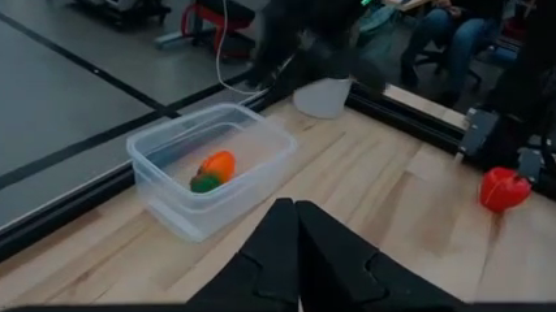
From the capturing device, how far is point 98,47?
110.52 inches

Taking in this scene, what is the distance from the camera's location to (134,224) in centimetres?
45.4

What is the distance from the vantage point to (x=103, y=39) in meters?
2.942

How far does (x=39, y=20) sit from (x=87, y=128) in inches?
59.00

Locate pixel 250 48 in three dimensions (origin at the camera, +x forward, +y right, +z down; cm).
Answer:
(319.7, -21.2, -81.7)

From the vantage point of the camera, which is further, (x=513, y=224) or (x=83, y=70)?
(x=83, y=70)

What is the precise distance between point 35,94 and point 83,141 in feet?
1.725

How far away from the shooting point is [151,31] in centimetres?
324.1

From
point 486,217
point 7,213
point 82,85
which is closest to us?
point 486,217

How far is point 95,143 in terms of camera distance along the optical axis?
195.2 centimetres

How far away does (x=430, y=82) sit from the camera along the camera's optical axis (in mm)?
3374

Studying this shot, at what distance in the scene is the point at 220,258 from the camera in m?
0.444

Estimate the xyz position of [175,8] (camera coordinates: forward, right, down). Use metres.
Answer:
(3.603, -0.896, -1.283)

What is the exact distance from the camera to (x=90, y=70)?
99.41 inches

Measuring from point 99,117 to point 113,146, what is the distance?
273mm

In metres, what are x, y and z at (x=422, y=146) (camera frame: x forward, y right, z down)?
(0.738, 0.248, -0.017)

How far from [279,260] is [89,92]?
2502 mm

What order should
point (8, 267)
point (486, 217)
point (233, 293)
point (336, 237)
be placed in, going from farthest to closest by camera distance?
point (486, 217) > point (8, 267) > point (336, 237) > point (233, 293)

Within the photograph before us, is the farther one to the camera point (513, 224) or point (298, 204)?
point (513, 224)

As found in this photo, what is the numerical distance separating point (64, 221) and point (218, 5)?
2.857 meters

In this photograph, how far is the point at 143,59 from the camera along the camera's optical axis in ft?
9.265

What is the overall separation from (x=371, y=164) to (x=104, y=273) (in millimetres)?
417

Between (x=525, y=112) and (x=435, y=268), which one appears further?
(x=525, y=112)
